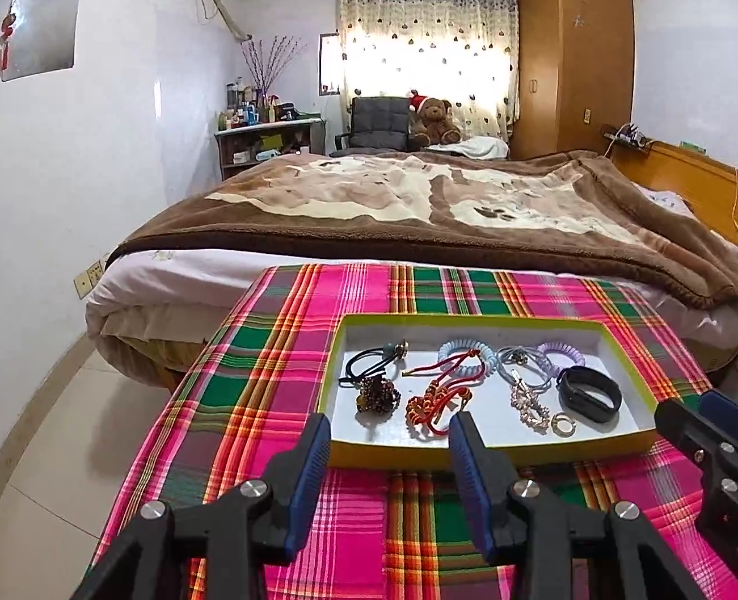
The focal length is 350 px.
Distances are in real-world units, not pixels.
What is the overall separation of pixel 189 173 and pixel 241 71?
1.09 meters

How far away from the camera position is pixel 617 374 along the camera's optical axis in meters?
0.28

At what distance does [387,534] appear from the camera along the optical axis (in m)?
0.18

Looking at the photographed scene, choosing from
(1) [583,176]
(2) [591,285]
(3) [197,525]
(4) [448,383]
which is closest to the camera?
(3) [197,525]

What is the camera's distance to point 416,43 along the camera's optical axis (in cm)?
211.6

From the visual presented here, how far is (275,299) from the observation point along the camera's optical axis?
1.377ft

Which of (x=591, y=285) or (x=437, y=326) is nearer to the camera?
(x=437, y=326)

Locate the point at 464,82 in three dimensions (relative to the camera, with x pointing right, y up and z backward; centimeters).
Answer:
(69.8, 168.3, -222.6)

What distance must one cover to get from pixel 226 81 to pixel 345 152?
1193mm

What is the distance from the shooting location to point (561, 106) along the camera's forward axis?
5.224 ft

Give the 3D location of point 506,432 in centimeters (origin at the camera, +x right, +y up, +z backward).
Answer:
(10.7, -10.2, -24.1)

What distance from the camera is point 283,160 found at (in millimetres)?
1508

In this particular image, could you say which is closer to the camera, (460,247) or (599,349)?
(599,349)

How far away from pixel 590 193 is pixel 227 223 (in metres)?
1.44

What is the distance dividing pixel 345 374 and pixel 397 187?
3.120 ft

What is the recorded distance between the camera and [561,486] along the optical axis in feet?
0.64

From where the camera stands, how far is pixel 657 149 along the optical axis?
1.24 meters

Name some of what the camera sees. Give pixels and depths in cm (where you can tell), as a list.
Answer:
- light blue coil tie [464, 359]
- black band [589, 394]
- red cord bracelet [439, 401]
- black hair tie [365, 364]
- brown blanket [422, 208]: 92.6 cm
- wardrobe [575, 55]
